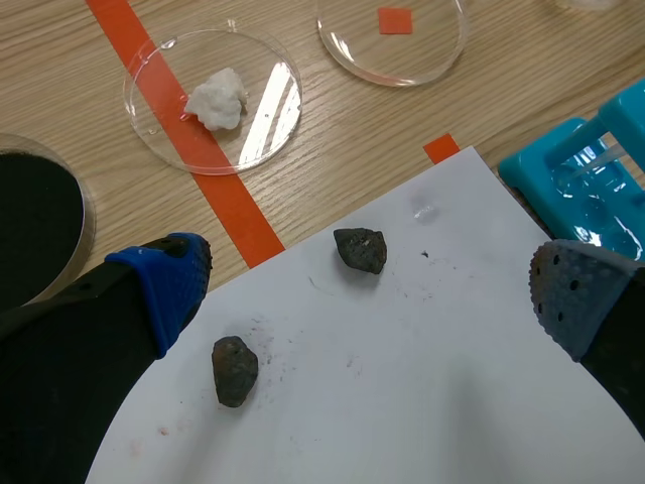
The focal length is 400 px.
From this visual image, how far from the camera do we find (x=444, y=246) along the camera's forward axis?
8.16 inches

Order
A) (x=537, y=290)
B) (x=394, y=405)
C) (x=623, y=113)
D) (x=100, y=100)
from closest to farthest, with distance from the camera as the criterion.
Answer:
(x=537, y=290), (x=623, y=113), (x=394, y=405), (x=100, y=100)

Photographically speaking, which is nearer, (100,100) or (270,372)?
(270,372)

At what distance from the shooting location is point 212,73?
0.218m

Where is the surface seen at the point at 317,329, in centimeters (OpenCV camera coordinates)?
(-0.4, 3.8, 18.9)

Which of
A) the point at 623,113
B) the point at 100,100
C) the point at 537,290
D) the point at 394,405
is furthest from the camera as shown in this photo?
the point at 100,100

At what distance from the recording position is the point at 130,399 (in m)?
0.171

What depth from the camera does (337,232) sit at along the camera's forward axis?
0.614ft

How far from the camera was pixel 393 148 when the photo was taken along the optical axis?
220mm

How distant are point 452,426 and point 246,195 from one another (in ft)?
0.492

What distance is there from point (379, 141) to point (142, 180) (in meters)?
0.126

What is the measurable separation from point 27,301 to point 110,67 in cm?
12.9

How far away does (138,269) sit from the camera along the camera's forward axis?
83mm

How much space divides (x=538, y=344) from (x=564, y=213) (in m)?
0.070

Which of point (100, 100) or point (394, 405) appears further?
point (100, 100)

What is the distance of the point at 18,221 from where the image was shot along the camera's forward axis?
0.182 metres

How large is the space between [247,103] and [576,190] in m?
0.184

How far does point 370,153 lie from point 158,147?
0.111 meters

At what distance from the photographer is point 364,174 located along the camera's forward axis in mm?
213

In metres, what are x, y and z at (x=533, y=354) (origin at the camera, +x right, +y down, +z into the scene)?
(0.105, 0.053, 0.198)

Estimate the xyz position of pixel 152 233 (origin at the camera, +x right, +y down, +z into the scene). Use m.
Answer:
(-0.084, -0.008, 0.192)

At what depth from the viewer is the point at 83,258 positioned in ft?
0.605
